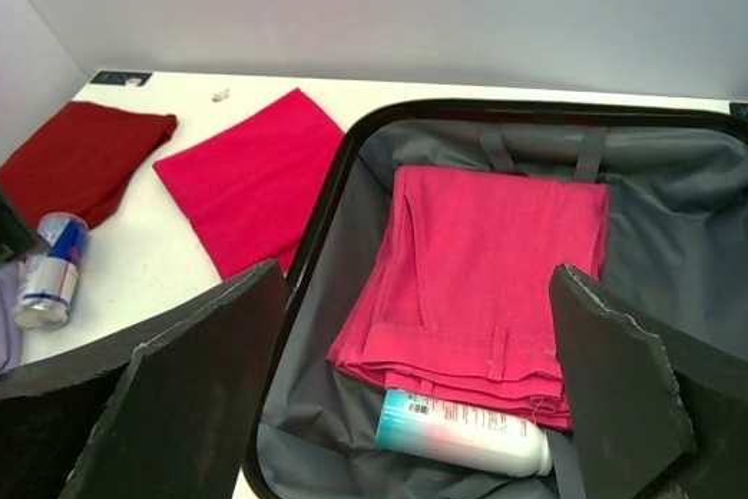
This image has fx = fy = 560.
- Would lifting the garment at x=76, y=164 straight up in the picture leave it on the left side of the image?
- yes
- In an upside-down mirrored copy of this picture, flipped only top to bottom, which half holds the part of the garment at x=76, y=164: right or left?
- left
